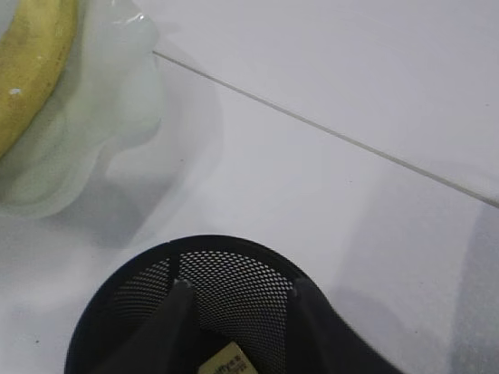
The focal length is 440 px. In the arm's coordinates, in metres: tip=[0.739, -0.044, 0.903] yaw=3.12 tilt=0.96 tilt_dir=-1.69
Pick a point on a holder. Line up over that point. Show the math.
Holder: at (225, 243)
Spot straight below the gripper: (206, 366)
Error right in the picture ≈ -0.002 m
Error up in the picture ≈ 0.026 m
Picture right, in the arm's axes = (cos(yaw), sin(yaw)) = (cos(3.12), sin(3.12)) = (-1.000, 0.022)
Picture up, in the arm's axes = (-sin(yaw), cos(yaw)) = (-0.022, -1.000)
Move = error right × picture right + error up × picture up = -0.002 × (-1.000, 0.022) + 0.026 × (-0.022, -1.000) = (0.001, -0.026) m
Goal = tip + move = (0.739, -0.044) + (0.001, -0.026) = (0.740, -0.070) m
Distance to move = √(0.001² + (-0.026)²) = 0.026 m
Lined up before moving (within 0.02 m)? 0.026 ≥ 0.02, so no
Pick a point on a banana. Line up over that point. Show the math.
Banana: at (8, 100)
Spot straight below the gripper: (206, 366)
Error right in the picture ≈ -0.120 m
Error up in the picture ≈ 0.146 m
Picture right, in the arm's axes = (cos(yaw), sin(yaw)) = (cos(3.12), sin(3.12)) = (-1.000, 0.022)
Picture up, in the arm's axes = (-sin(yaw), cos(yaw)) = (-0.022, -1.000)
Move = error right × picture right + error up × picture up = -0.120 × (-1.000, 0.022) + 0.146 × (-0.022, -1.000) = (0.117, -0.149) m
Goal = tip + move = (0.739, -0.044) + (0.117, -0.149) = (0.856, -0.193) m
Distance to move = √(0.117² + (-0.149)²) = 0.189 m
Lined up before moving (within 0.02 m)? 0.189 ≥ 0.02, so no
